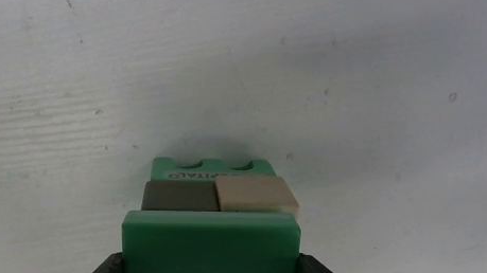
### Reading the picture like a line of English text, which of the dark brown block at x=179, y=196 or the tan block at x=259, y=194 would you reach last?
the tan block

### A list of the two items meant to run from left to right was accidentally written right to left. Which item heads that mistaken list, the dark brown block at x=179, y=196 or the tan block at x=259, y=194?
the tan block

